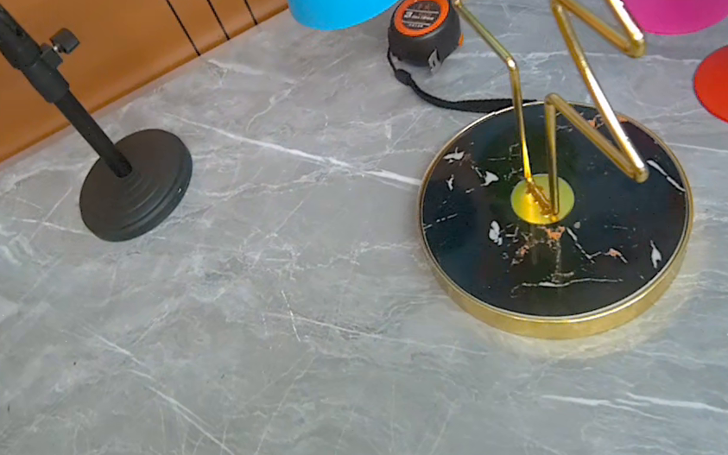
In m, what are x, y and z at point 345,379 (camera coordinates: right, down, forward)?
(-0.015, 0.088, 0.369)

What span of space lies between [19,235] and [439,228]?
40.7 centimetres

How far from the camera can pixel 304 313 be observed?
1.316ft

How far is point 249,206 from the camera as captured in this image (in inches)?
18.30

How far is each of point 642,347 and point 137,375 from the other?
0.32 metres

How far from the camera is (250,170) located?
0.49 meters

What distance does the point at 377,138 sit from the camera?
467mm

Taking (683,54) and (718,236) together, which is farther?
(683,54)

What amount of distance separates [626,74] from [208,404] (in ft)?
1.19

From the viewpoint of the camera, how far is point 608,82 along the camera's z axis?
1.435 feet

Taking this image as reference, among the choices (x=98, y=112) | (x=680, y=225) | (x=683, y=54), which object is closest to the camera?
(x=680, y=225)

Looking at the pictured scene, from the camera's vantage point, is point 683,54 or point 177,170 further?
point 177,170

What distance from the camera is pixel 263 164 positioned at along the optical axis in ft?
1.59

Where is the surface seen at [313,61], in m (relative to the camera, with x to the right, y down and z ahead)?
(-0.051, -0.147, 0.538)

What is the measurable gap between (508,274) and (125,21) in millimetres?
459

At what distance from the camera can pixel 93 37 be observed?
575mm

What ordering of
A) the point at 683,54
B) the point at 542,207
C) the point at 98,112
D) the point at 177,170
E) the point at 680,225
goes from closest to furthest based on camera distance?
1. the point at 680,225
2. the point at 542,207
3. the point at 683,54
4. the point at 177,170
5. the point at 98,112

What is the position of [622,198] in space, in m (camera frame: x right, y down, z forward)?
(0.147, -0.017, 0.363)

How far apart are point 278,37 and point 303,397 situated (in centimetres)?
35.1

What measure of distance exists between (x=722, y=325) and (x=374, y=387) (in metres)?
0.19

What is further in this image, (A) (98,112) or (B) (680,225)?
(A) (98,112)

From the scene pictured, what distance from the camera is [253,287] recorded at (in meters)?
0.42

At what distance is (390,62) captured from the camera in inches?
19.44
